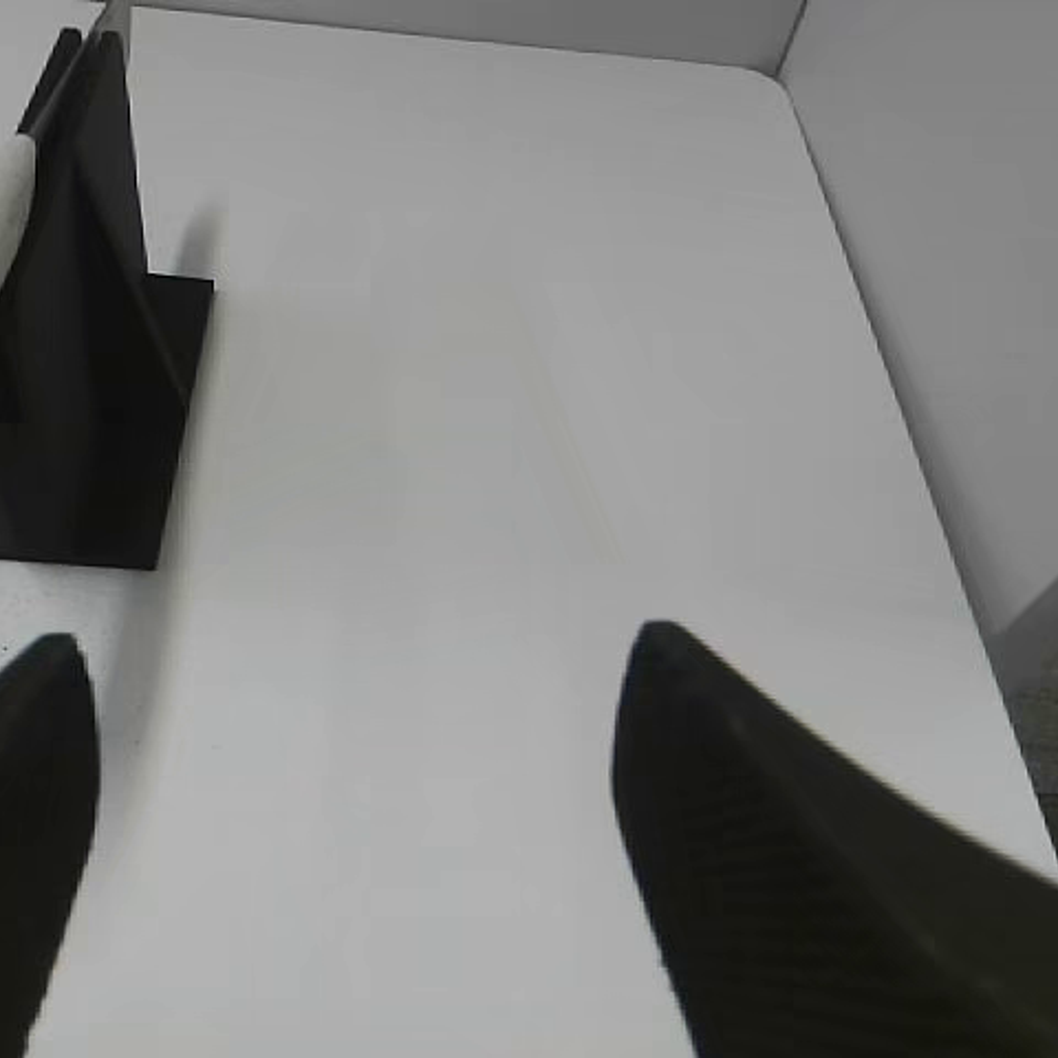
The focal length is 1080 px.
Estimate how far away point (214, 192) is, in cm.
53.7
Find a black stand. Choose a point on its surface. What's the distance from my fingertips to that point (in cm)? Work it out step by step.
Where the fingertips would meet: at (364, 715), depth ≈ 12.1 cm
Black stand: at (84, 369), depth ≈ 38.1 cm
Ahead = object depth − fingertip depth = 38.1 − 12.1 = 26.0 cm
Right of the fingertips ≈ -10.1 cm
Down from the fingertips ≈ -6.7 cm
Distance = √(ahead² + right² + down²) = √(26.0² + (-10.1)² + (-6.7)²) = 28.7 cm
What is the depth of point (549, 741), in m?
0.362
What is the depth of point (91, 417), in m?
0.396
